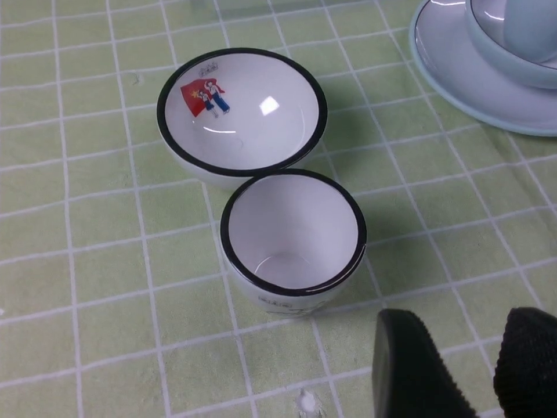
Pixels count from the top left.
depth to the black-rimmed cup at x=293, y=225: 32.6 cm
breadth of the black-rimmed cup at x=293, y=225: 7.6 cm
